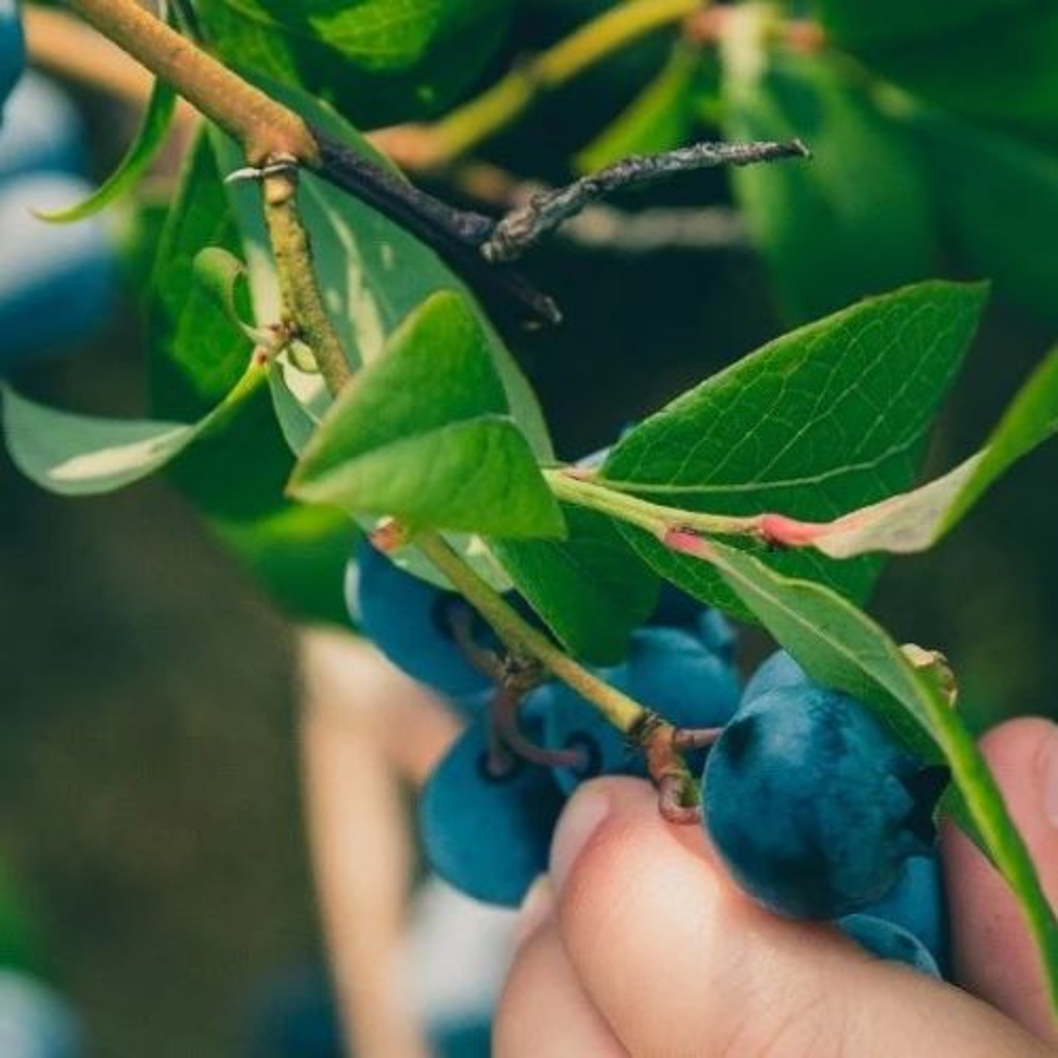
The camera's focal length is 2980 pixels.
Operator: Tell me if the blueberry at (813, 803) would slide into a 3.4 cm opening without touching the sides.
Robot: Yes
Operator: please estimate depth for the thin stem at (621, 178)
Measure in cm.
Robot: 20.8
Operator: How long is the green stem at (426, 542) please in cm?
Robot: 4.5
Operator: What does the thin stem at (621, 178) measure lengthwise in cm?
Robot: 2.4
